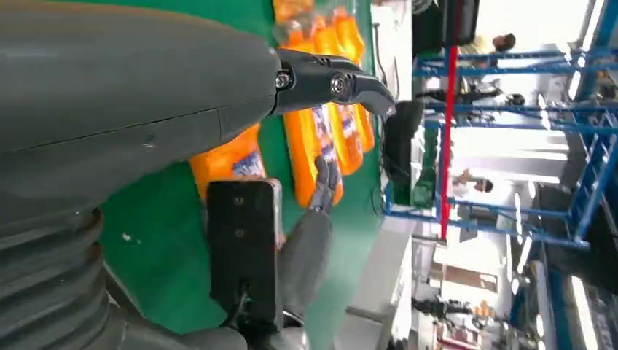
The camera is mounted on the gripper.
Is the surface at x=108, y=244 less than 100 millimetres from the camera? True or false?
false
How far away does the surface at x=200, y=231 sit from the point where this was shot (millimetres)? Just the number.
359
